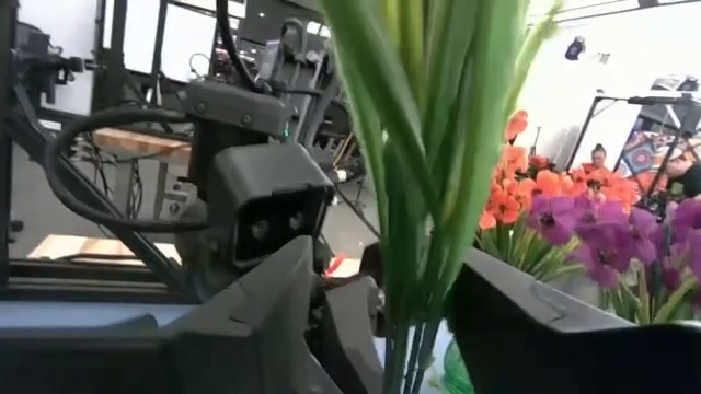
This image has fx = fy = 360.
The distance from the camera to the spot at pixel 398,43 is 7.3 cm.
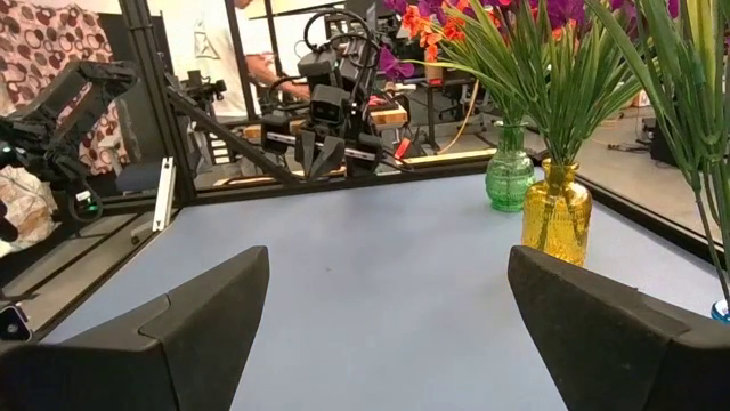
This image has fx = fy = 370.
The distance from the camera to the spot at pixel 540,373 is 27.5 cm.
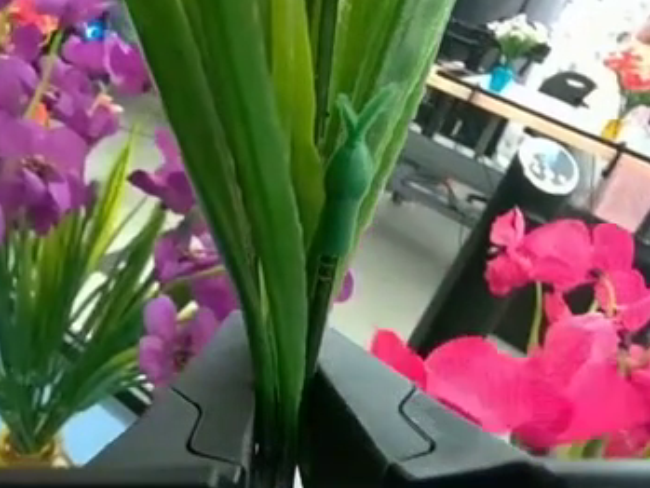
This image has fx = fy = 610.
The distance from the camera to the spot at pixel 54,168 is 19.1 cm.
